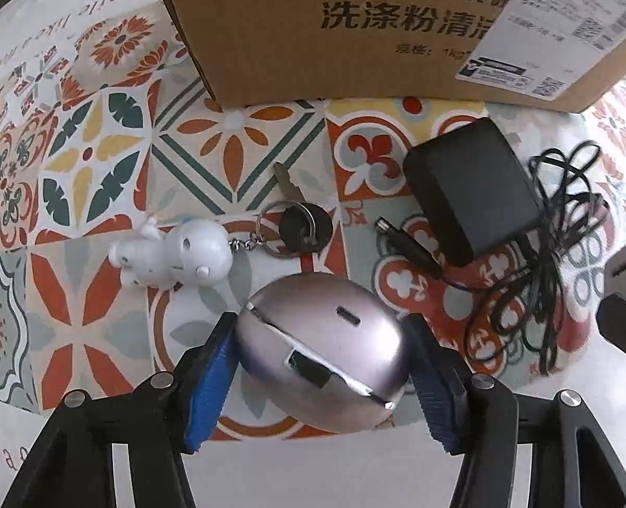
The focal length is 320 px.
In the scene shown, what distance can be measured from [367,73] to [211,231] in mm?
94

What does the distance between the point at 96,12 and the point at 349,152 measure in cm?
27.3

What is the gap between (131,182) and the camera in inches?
5.50

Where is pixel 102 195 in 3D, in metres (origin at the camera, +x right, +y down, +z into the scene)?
(-0.110, -0.029, 0.138)

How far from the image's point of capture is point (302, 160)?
0.140 metres

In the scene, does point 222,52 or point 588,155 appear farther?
point 588,155

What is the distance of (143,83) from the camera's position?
0.498ft

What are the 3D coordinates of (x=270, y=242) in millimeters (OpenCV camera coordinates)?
(-18, -5, 133)

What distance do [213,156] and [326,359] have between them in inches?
4.12

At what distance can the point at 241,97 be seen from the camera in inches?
5.31

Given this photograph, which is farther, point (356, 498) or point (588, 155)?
point (588, 155)

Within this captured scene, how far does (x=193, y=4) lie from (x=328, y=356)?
0.122 metres

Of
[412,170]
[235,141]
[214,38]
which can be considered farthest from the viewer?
[235,141]

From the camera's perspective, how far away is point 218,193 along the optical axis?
138 mm

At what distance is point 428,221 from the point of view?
126 millimetres

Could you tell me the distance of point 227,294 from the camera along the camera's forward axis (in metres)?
0.130

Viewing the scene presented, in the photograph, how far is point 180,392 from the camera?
0.244 ft
